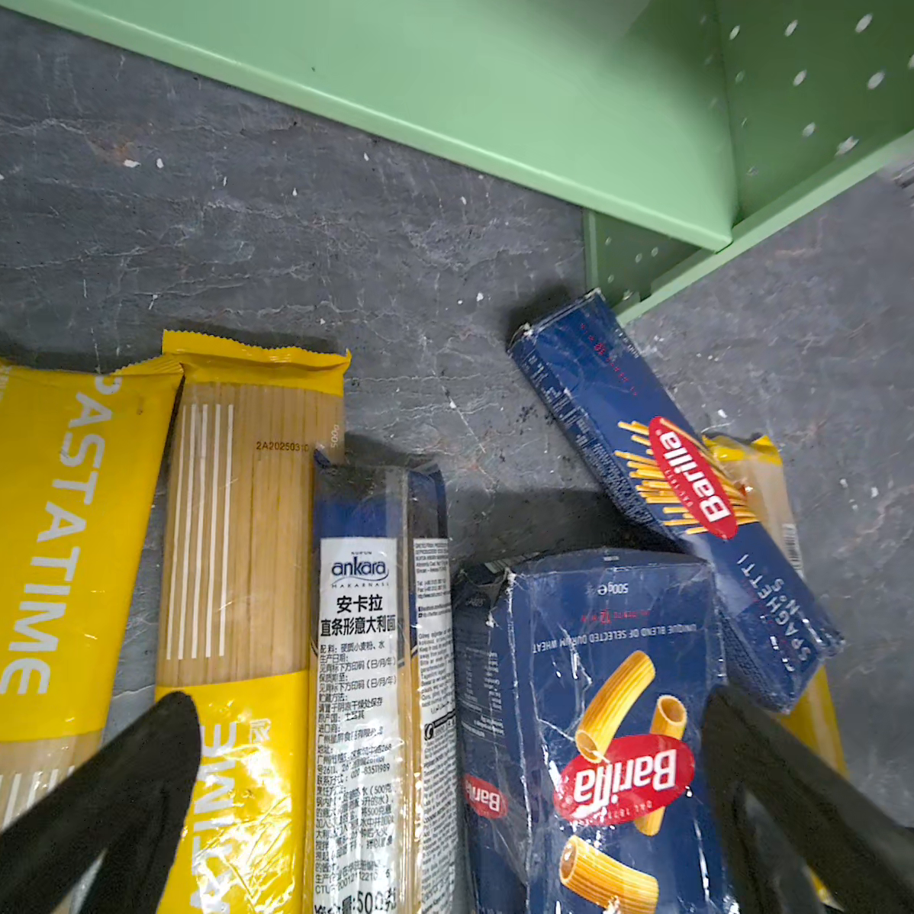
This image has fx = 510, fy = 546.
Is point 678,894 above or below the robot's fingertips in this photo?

In the photo, point 678,894 is below the robot's fingertips.

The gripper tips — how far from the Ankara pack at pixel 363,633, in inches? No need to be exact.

About 6 in straight-line.

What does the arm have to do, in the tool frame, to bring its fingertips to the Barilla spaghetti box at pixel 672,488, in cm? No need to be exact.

Move 14 cm to the right, 8 cm down and 21 cm forward.

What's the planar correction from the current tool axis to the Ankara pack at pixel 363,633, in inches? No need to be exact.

The in-plane displacement from the gripper axis to the Ankara pack at pixel 363,633 amounts to 2 in to the left and 4 in down.

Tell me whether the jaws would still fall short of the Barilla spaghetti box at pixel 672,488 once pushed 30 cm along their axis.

no

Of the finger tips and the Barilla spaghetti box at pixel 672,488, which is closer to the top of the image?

The Barilla spaghetti box at pixel 672,488 is closer to the top edge than the finger tips.

